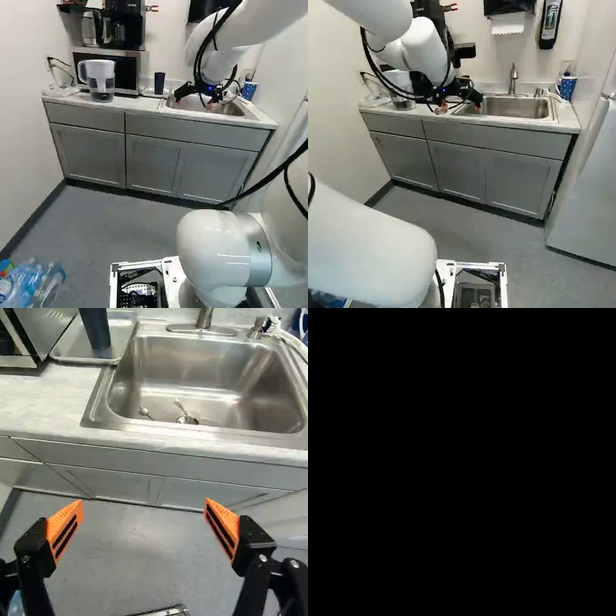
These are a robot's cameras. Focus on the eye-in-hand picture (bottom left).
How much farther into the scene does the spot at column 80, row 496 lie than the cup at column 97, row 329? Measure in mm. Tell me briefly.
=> 618 millimetres behind.
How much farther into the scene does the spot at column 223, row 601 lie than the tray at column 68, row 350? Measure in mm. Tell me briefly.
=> 437 millimetres behind.
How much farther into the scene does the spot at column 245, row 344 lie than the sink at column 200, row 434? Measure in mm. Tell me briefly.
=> 205 millimetres behind.
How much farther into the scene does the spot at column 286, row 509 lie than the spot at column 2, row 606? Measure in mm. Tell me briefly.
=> 537 millimetres behind.
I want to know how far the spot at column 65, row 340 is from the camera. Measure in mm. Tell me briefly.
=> The spot at column 65, row 340 sits about 514 millimetres away.
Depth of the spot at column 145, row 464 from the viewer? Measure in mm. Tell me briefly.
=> Somewhere near 455 millimetres.
